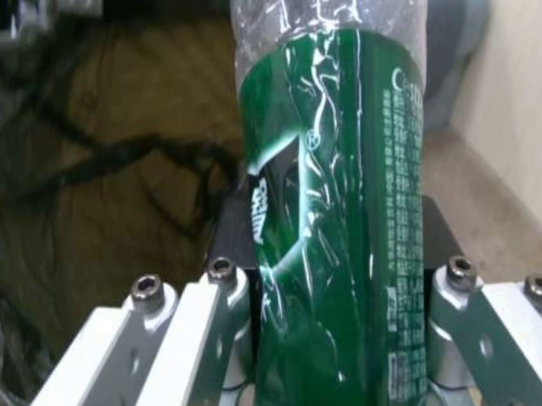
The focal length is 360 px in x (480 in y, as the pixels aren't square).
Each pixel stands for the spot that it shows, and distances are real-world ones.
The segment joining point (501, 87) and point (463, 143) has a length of 130mm.
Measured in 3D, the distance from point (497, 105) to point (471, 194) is 171mm.
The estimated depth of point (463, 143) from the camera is 858mm.
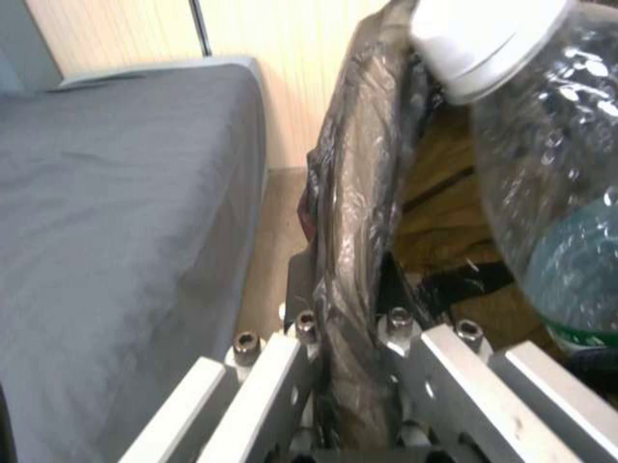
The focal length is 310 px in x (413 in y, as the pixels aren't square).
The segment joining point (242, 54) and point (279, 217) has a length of 326mm.
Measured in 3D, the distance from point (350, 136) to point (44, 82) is 1045mm.
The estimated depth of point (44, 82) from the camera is 823mm.
